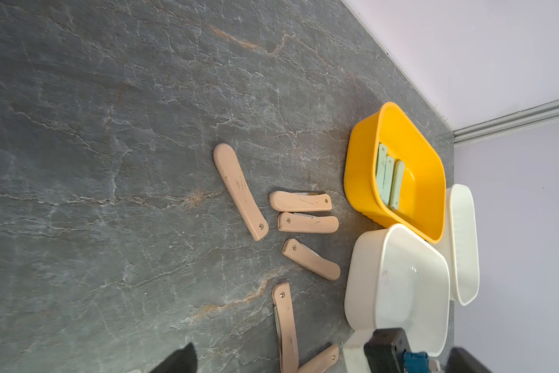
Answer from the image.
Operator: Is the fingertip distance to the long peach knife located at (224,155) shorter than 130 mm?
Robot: no
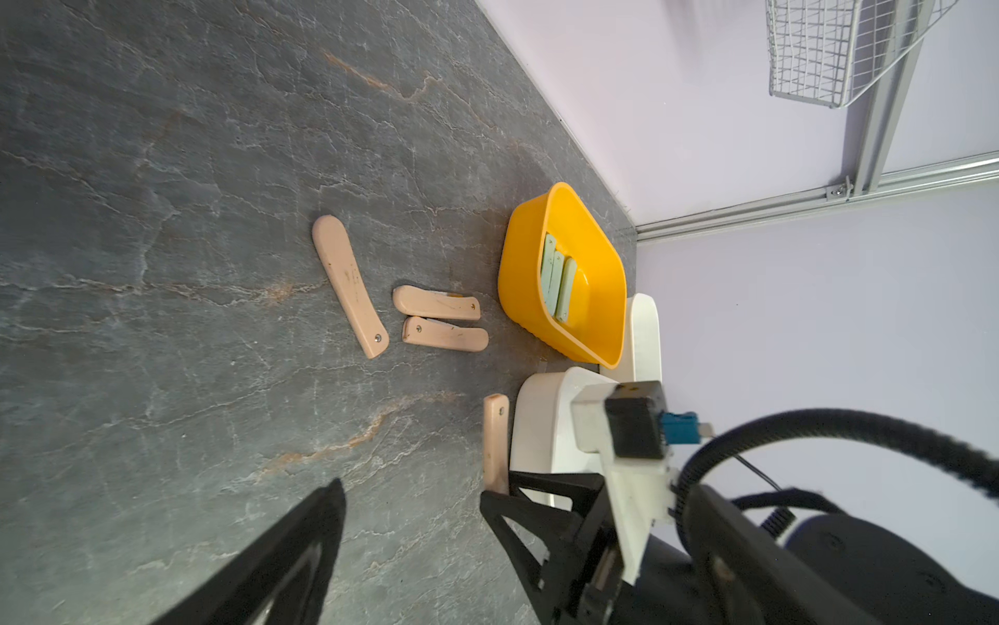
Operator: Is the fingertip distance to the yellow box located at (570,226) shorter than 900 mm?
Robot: yes
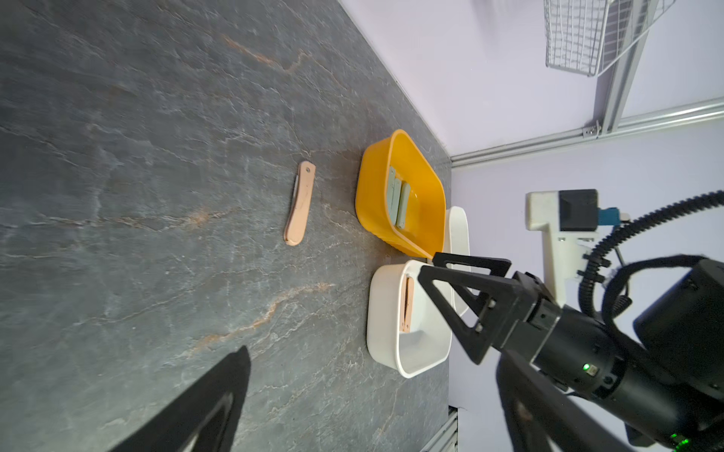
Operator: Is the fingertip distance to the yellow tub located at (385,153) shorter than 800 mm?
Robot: yes
